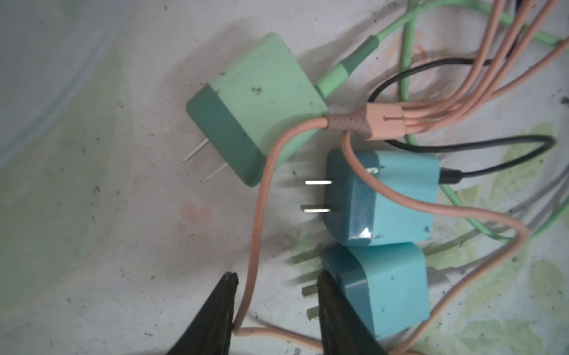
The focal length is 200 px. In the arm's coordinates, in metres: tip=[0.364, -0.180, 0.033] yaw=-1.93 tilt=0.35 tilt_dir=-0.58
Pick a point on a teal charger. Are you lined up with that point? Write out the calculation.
Teal charger: pixel (388, 291)
Spot straight below the gripper: (273, 260)
Gap right in the picture ≈ 0.053 m
Gap up in the picture ≈ -0.002 m
Picture right, in the arm's axes = (cos(yaw), sin(yaw)) = (cos(-1.93), sin(-1.93)) = (-0.352, -0.936)
Picture up, in the arm's axes = (-sin(yaw), cos(yaw)) = (0.936, -0.352)
Move = gap right × picture right + gap up × picture up = 0.053 × (-0.352, -0.936) + (-0.002) × (0.936, -0.352) = (-0.021, -0.049) m
Goal = tip + move = (0.364, -0.180) + (-0.021, -0.049) = (0.343, -0.229) m
Distance to move = √((-0.021)² + (-0.049)²) = 0.053 m
Lined up (within 0.02 m)? 0.053 ≥ 0.02, so no
